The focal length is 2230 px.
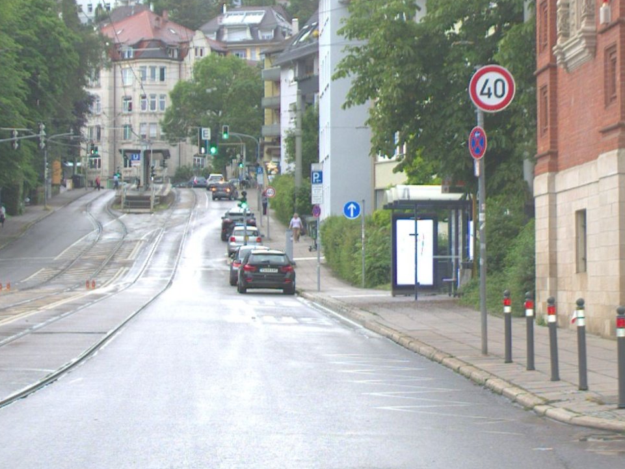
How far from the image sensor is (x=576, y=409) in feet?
63.3

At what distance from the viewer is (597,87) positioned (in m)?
35.5

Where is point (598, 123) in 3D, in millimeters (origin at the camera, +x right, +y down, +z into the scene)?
(4526, -1743, 35457)

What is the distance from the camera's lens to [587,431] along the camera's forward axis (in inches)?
698

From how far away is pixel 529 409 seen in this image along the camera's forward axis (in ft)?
66.4

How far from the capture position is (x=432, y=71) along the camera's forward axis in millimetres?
49088

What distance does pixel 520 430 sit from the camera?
57.7ft

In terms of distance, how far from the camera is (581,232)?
122 ft

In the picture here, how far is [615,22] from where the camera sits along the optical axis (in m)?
33.7

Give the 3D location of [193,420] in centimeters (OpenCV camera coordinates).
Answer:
(-93, 145, 1741)

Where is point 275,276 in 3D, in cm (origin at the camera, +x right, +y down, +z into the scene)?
(-119, 133, 7171)

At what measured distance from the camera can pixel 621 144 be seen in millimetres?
32286
